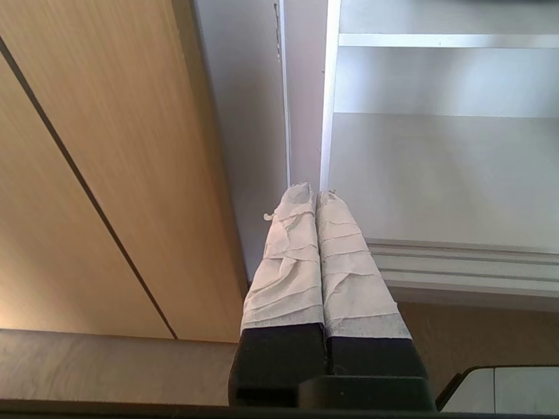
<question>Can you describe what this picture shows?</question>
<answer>A gripper with two wrapped fingers points toward an open, pale cabinet with shelves, beside wood-grain panels on the left.</answer>
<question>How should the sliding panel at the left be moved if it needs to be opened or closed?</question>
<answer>Move it slowly and gently along its natural direction of travel, and stop if it resists.</answer>
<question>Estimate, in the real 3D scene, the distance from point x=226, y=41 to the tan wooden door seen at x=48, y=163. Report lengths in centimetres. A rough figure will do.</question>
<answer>Close to 37 cm.</answer>
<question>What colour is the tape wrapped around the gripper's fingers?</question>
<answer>Off-white</answer>
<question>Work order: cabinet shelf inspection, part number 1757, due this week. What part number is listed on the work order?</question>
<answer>The part number listed is 1757.</answer>
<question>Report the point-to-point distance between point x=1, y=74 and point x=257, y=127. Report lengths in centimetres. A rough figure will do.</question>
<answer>That's roughly 40 cm.</answer>
